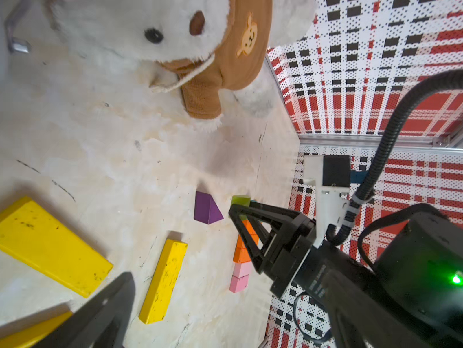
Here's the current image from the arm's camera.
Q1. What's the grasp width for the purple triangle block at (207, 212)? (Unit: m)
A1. Approximately 0.03 m.

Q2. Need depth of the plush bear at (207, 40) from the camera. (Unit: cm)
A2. Approximately 15 cm.

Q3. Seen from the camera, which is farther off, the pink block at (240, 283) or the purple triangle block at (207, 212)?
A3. The pink block.

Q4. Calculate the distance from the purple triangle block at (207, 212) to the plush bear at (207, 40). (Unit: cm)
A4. Approximately 20 cm.

